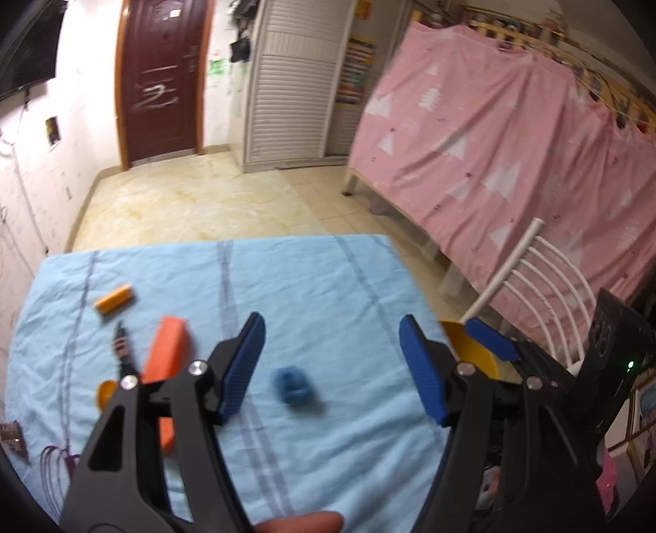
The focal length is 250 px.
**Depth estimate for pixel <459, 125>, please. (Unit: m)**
1.15 m, roughly.

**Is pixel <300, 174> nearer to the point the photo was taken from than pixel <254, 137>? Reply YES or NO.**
NO

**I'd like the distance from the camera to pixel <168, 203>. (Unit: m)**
About 1.53 m.

